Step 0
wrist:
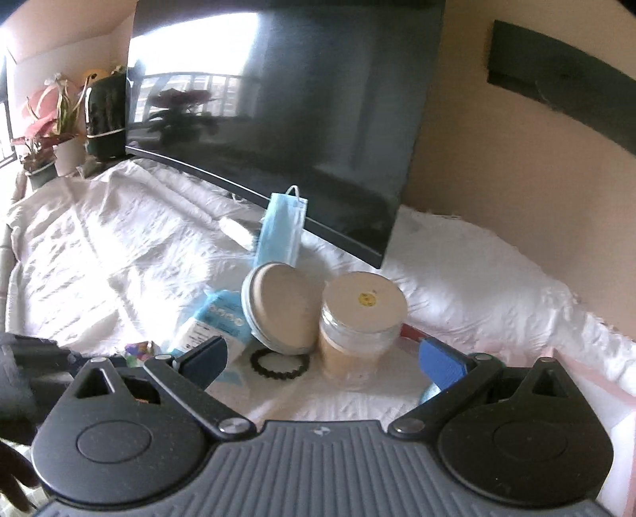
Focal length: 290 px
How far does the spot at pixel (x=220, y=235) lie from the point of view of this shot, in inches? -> Approximately 15.8in.
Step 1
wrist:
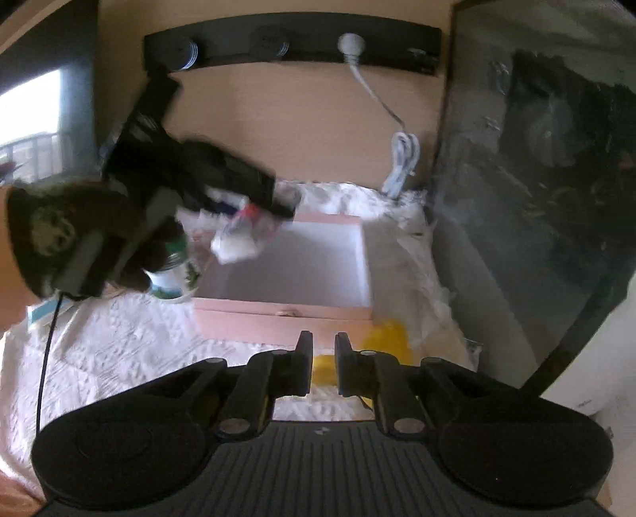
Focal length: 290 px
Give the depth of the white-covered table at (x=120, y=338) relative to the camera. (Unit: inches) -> Roughly 12.4in.
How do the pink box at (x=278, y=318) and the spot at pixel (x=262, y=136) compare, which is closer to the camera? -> the pink box at (x=278, y=318)
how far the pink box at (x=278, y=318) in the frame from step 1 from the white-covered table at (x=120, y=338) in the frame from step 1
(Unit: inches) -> I get 8.7in.
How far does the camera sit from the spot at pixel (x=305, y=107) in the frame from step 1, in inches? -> 17.6in, roughly.
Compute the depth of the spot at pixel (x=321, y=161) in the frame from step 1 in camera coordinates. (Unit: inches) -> Looks like 19.8in.
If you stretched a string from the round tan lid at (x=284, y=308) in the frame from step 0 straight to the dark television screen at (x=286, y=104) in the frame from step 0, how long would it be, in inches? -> Somewhere around 9.0in.
